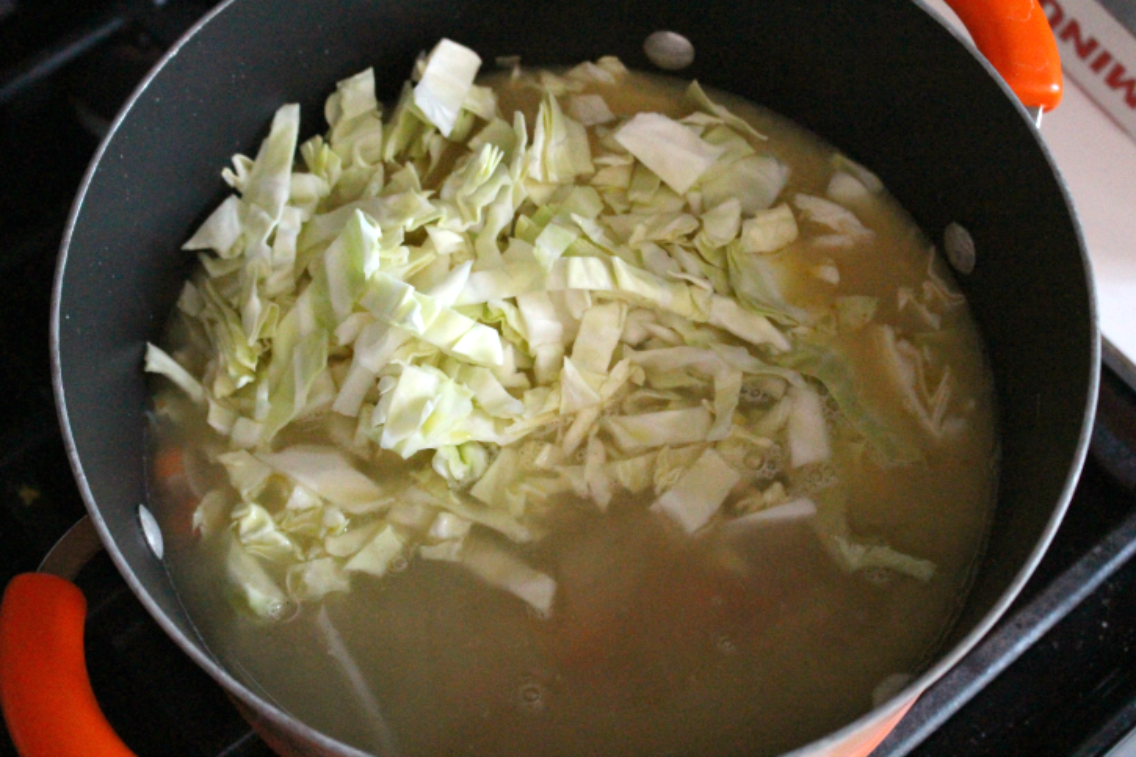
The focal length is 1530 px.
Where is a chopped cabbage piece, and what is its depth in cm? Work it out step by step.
Pixel: (668, 149)
Edges: (624, 124), (705, 170)
Apparent size = √((705 − 624)² + (170 − 124)²) = 93 px
Actual size ≈ 2.5 cm
Distance = focal length × actual size / apparent size = 1530 × 2.5 / 93 = 41.1 cm
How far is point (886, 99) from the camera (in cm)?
40.2
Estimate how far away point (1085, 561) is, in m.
0.366
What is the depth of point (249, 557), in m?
0.372
